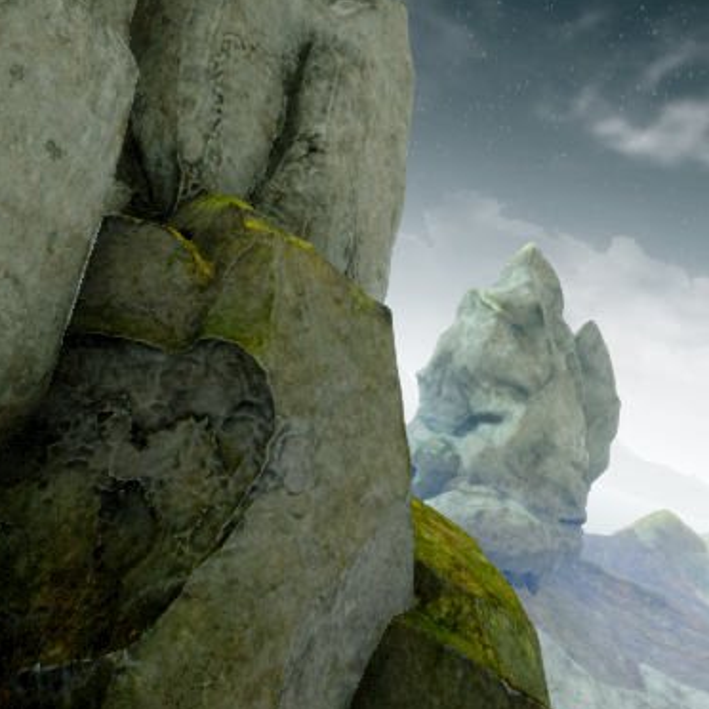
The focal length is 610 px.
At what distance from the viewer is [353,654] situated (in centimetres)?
842

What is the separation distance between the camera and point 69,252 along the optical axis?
22.6ft

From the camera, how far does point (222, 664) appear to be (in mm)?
6799

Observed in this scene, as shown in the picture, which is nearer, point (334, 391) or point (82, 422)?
point (82, 422)

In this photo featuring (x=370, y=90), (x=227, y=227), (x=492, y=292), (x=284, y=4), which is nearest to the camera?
(x=227, y=227)

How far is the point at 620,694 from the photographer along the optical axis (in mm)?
41791

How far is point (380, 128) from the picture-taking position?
14.8 meters

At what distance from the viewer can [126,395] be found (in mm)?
7653

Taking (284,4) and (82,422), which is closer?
(82,422)

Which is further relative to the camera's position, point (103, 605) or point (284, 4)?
point (284, 4)

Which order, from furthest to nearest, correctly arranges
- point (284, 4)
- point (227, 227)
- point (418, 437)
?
point (418, 437)
point (284, 4)
point (227, 227)

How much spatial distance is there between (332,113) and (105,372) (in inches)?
305

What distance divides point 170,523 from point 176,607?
2.93 ft

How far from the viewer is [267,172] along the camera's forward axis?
39.7 feet

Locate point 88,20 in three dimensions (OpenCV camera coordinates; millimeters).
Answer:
(-2906, -3651, 6015)

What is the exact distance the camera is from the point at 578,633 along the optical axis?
44.9 m

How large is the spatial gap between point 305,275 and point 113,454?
355cm

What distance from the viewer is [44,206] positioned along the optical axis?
6.25 m

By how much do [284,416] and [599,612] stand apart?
4831 cm

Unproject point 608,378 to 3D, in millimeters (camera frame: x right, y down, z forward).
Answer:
(26731, 1948, 67682)

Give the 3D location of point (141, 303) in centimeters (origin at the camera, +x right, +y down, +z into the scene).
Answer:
(-283, -70, 790)

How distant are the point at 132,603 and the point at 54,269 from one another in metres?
3.70

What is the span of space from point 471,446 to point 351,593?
151 ft
